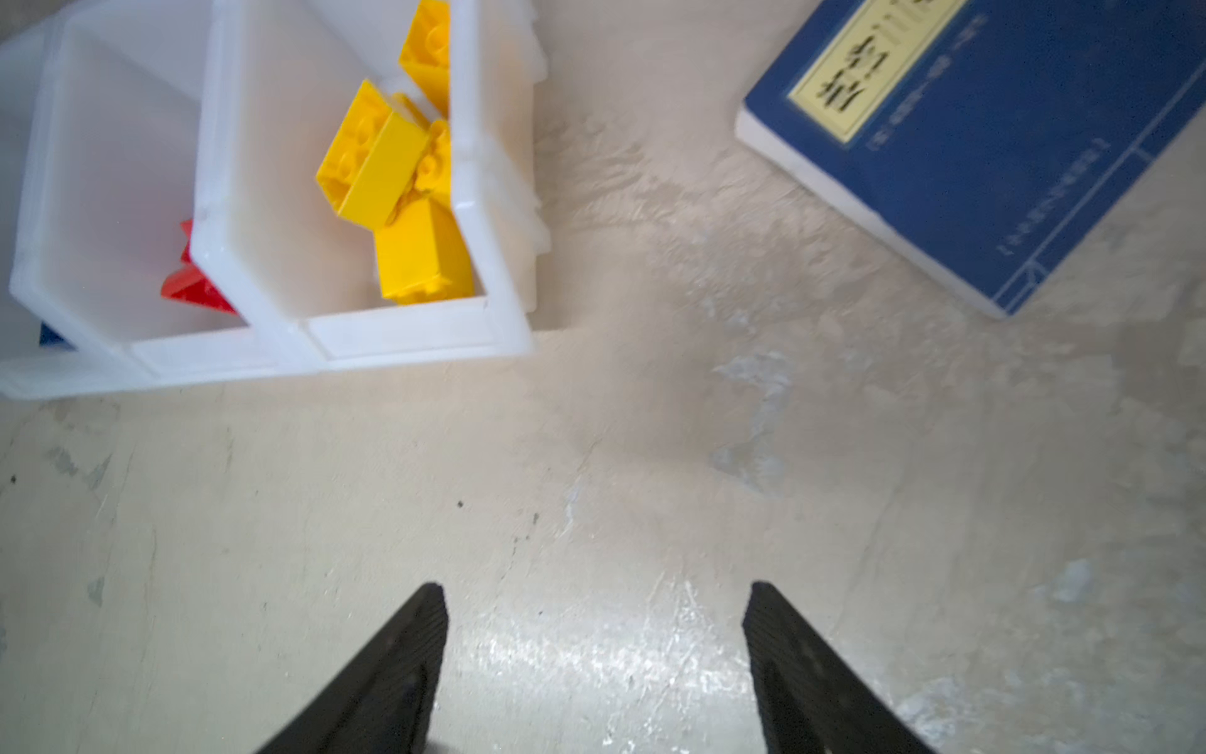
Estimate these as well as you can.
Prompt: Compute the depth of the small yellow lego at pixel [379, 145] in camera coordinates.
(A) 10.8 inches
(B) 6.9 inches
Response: (B)

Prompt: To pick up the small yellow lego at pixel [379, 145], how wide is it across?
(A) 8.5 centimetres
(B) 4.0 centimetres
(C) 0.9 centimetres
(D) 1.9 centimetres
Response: (B)

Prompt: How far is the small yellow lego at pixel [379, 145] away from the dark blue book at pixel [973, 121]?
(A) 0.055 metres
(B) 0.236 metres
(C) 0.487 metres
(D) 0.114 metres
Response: (B)

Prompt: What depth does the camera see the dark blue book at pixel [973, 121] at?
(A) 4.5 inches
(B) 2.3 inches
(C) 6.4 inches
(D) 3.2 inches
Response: (C)

